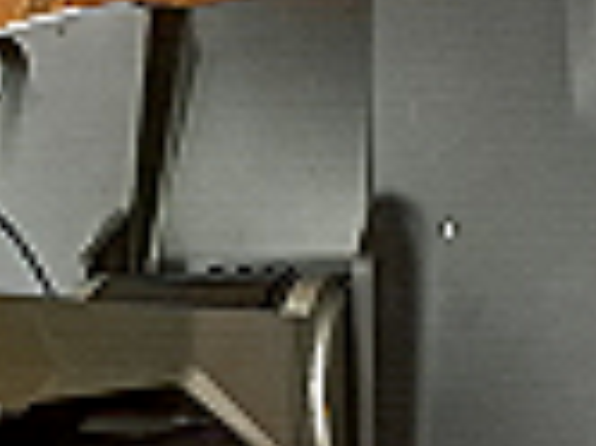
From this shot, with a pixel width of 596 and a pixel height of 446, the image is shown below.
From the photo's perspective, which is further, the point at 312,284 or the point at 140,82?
the point at 140,82

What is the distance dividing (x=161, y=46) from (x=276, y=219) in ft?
0.598

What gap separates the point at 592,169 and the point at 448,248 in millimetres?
97

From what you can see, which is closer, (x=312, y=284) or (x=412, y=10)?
(x=312, y=284)

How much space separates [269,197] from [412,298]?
0.146 meters

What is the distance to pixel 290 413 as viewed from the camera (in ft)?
1.044

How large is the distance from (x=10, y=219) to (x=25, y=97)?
0.109 metres

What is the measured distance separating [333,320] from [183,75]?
295 mm

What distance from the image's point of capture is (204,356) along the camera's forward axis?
10.54 inches

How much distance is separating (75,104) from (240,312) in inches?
12.79

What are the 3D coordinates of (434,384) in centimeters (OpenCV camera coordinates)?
(8.2, 9.7, 38.8)

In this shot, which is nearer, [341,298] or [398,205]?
[341,298]

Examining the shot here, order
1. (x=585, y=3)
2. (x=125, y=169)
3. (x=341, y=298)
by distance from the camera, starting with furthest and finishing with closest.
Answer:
(x=125, y=169)
(x=585, y=3)
(x=341, y=298)

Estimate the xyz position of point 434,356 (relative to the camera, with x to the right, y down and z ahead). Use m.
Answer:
(0.083, 0.081, 0.391)

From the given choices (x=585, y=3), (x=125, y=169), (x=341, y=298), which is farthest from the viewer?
(x=125, y=169)

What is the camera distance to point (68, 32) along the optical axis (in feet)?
1.856

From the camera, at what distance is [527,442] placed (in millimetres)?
368

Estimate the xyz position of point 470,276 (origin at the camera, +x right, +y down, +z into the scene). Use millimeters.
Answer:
(106, 33, 397)

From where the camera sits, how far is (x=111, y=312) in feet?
0.721

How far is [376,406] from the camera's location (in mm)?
389

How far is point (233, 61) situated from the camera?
541 millimetres

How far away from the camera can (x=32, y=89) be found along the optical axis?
1.856ft

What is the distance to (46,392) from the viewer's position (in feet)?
0.629
